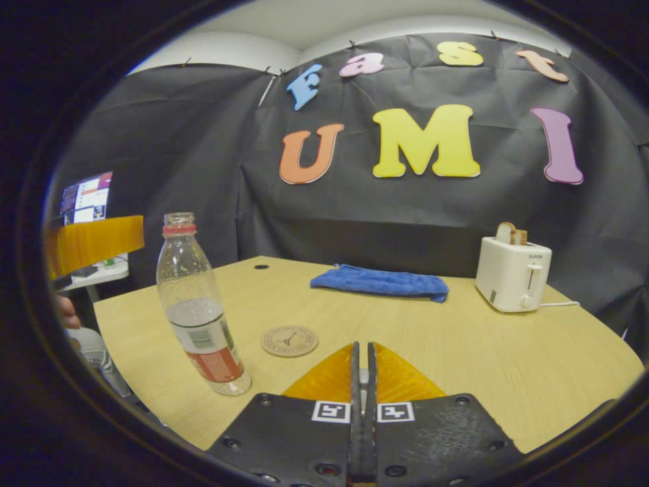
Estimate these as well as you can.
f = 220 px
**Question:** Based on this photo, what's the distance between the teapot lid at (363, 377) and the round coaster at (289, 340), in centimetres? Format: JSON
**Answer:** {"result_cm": 24.7}

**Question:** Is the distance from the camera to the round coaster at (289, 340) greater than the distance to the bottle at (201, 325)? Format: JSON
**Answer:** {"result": true}

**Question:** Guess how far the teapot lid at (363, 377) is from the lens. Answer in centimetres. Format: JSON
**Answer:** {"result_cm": 9.1}

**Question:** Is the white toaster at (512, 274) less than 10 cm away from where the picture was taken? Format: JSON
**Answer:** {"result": false}

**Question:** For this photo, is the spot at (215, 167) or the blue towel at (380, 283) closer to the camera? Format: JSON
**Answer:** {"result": "blue towel at (380, 283)"}

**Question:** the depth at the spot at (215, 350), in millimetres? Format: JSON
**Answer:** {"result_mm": 156}

